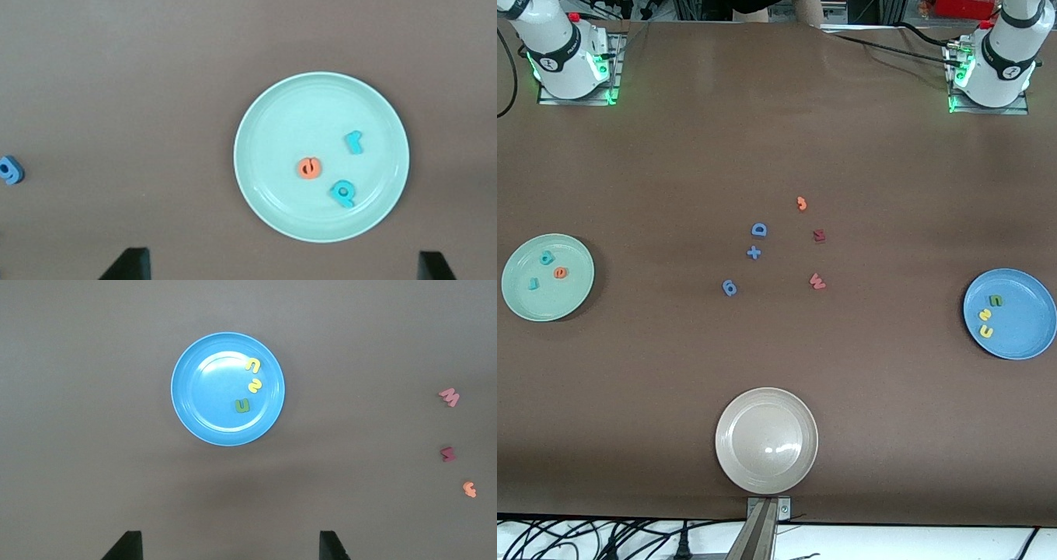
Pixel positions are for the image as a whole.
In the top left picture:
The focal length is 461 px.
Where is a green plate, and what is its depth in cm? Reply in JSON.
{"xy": [279, 134], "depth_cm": 54.0}
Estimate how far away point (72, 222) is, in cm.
57.2
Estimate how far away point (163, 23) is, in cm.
53.6
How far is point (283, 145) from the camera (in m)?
0.542
